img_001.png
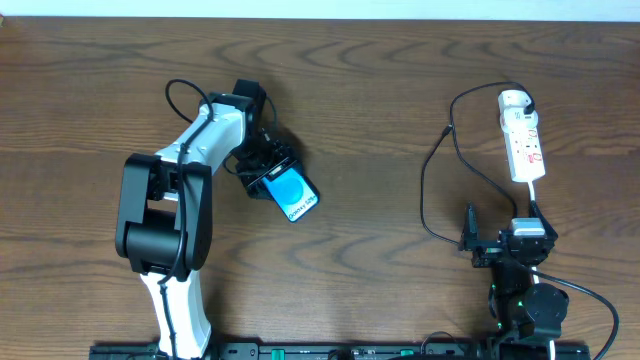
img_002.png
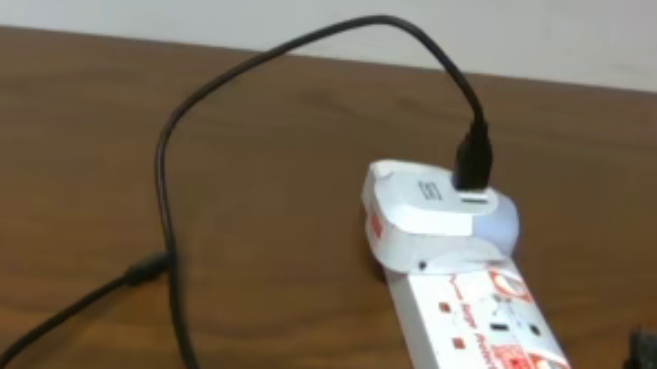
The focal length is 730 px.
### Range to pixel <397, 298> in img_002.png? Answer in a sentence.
The range from the camera to pixel <397, 298> in img_002.png is 0.371 m.

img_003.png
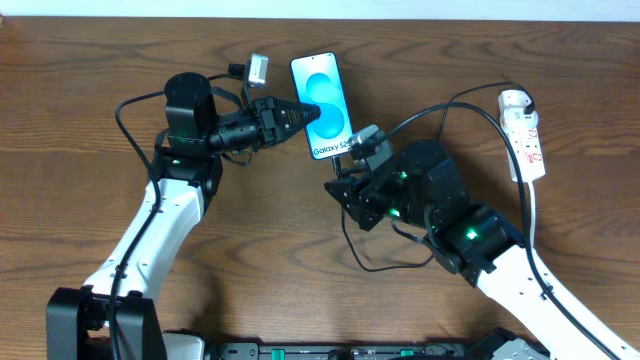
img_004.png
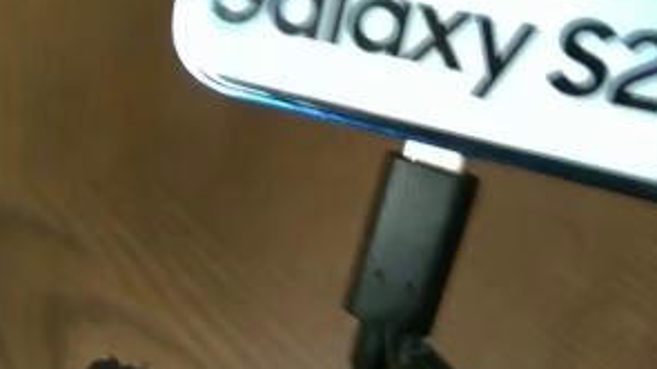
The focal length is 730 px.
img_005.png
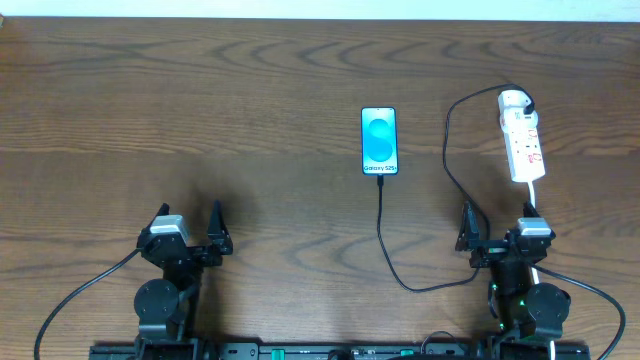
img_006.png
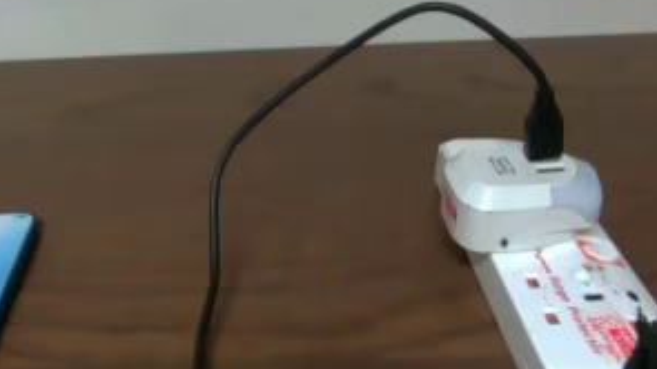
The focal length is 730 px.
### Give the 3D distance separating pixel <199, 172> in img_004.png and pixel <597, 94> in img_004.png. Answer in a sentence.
From pixel <199, 172> in img_004.png to pixel <597, 94> in img_004.png it is 0.312 m.

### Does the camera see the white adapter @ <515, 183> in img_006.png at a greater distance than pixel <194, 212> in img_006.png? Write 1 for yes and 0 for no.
0

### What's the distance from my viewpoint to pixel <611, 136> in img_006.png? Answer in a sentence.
From where the picture was taken, pixel <611, 136> in img_006.png is about 0.492 m away.

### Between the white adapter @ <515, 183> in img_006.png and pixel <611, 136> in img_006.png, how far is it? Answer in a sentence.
Measured point to point, pixel <611, 136> in img_006.png and the white adapter @ <515, 183> in img_006.png are 0.171 m apart.

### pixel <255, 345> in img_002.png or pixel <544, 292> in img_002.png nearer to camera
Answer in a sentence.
Out of pixel <255, 345> in img_002.png and pixel <544, 292> in img_002.png, closest to the camera is pixel <255, 345> in img_002.png.

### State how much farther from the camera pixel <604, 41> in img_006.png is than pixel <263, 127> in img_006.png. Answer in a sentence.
The difference in camera distance, pixel <604, 41> in img_006.png minus pixel <263, 127> in img_006.png, is 0.131 m.

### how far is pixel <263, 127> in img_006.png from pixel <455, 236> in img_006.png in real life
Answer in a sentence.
The direct distance between pixel <455, 236> in img_006.png and pixel <263, 127> in img_006.png works out to 0.176 m.

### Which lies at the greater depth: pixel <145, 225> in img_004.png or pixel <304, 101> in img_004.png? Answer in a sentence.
Measured from the camera, the farther of pixel <145, 225> in img_004.png and pixel <304, 101> in img_004.png is pixel <145, 225> in img_004.png.

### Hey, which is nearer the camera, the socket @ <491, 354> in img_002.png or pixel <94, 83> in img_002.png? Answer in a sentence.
Weighing the socket @ <491, 354> in img_002.png against pixel <94, 83> in img_002.png for camera distance, the nearer is the socket @ <491, 354> in img_002.png.

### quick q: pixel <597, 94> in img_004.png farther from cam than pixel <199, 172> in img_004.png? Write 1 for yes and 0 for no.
0

